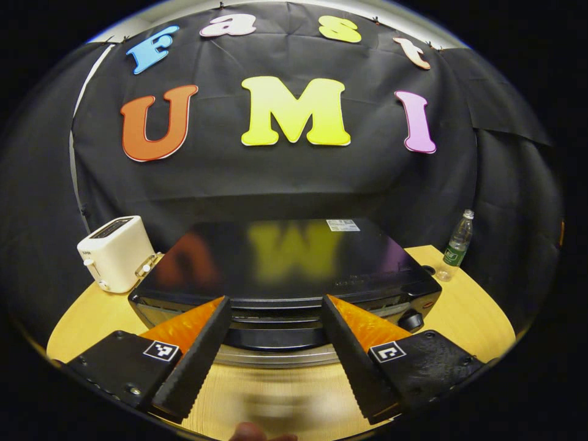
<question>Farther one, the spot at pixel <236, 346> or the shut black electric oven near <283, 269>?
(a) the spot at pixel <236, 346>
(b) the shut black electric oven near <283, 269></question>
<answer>b</answer>
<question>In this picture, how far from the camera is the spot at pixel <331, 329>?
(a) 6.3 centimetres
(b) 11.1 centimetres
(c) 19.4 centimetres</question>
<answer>b</answer>
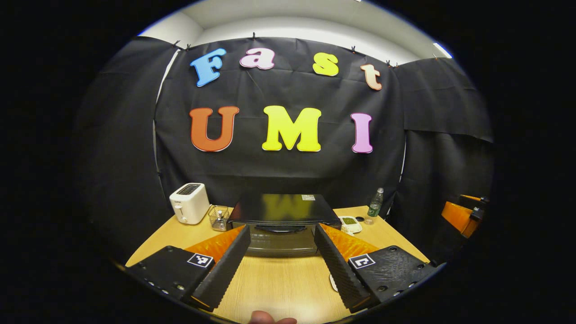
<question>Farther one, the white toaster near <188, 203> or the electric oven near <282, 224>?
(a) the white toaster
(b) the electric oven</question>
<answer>a</answer>
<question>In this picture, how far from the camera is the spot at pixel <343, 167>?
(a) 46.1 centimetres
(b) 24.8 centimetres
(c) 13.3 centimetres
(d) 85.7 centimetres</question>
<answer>d</answer>
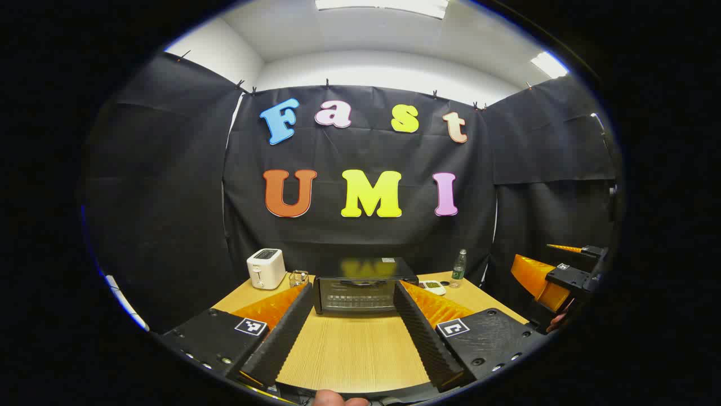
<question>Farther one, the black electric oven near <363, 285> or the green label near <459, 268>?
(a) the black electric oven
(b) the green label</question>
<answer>b</answer>
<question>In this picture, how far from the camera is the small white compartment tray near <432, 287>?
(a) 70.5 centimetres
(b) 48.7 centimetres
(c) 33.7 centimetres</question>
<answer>a</answer>
